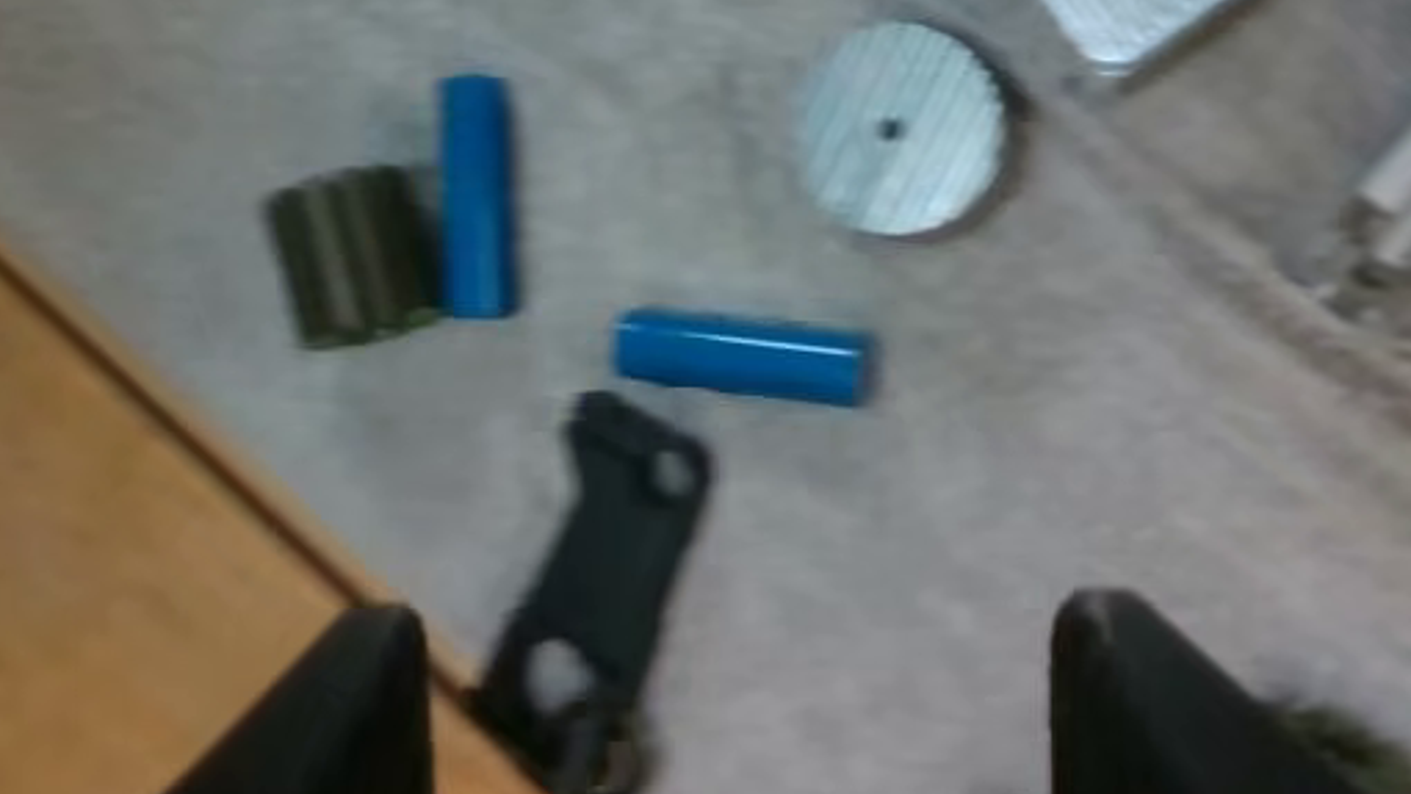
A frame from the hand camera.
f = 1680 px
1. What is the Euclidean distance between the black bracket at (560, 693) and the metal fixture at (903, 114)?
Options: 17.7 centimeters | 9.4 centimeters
17.7 centimeters
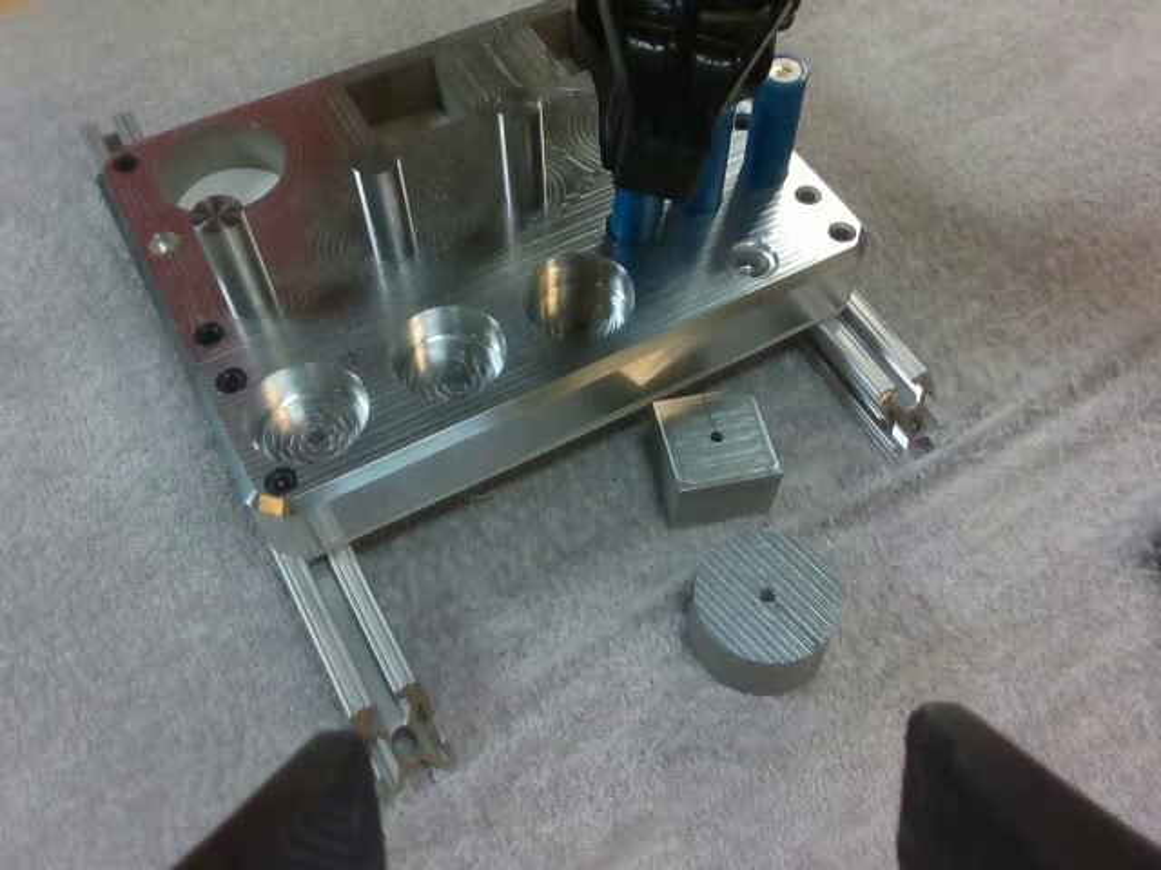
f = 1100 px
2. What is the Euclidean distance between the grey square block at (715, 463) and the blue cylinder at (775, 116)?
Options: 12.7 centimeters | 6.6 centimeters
12.7 centimeters
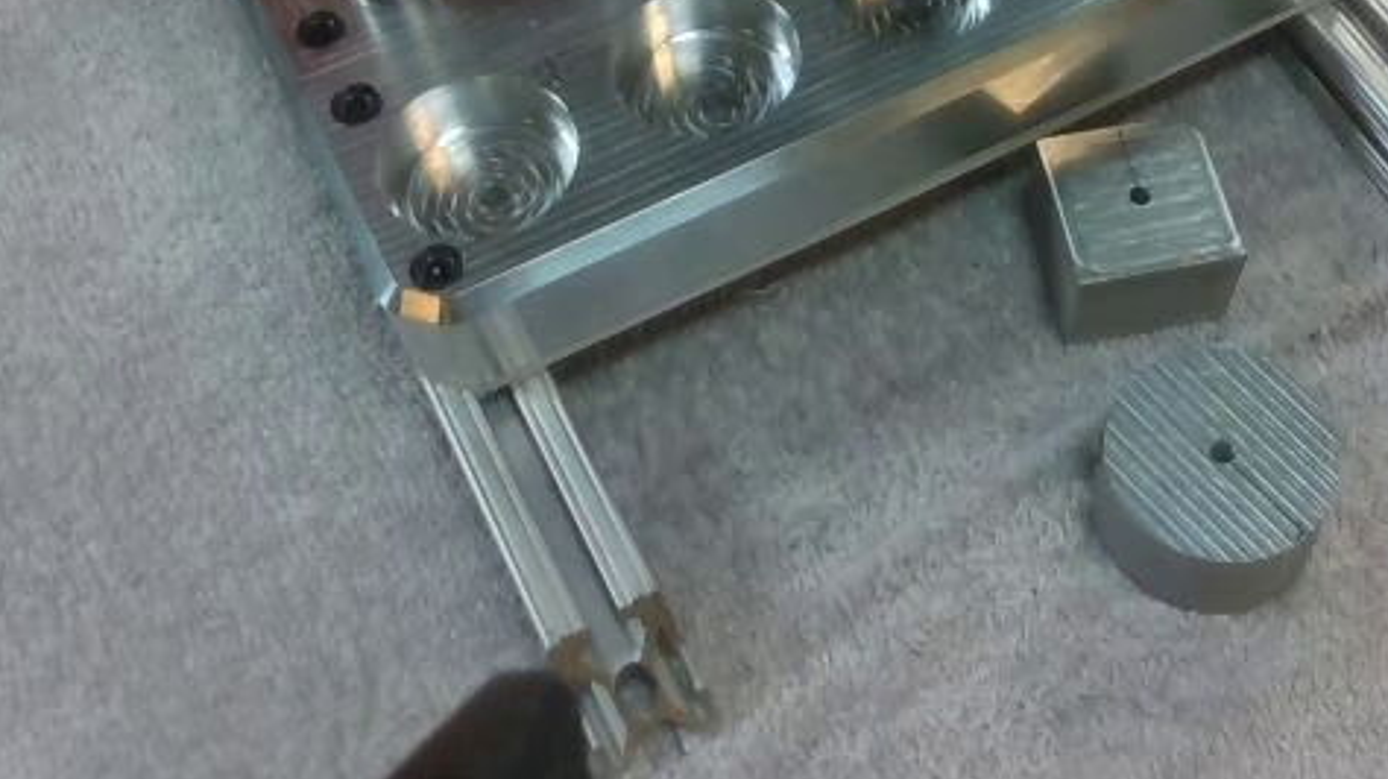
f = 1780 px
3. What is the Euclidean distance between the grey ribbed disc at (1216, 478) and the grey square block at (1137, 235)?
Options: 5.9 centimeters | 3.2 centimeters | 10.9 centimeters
5.9 centimeters
